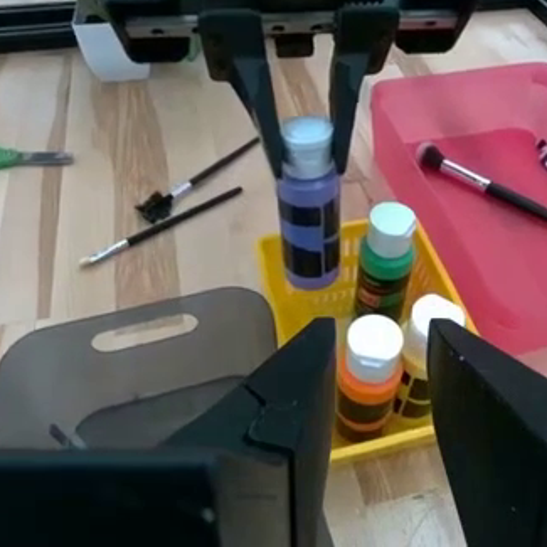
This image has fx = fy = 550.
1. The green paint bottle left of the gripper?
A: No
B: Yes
A
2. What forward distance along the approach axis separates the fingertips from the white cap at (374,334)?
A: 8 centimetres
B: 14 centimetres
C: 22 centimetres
B
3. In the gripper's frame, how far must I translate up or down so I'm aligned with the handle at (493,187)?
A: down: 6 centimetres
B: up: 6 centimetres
A
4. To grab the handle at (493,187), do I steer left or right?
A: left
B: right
B
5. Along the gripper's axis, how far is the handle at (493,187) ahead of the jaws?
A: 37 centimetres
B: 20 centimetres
A
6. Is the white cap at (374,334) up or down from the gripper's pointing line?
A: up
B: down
B
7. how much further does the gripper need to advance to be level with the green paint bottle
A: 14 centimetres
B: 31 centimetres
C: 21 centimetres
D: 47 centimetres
C
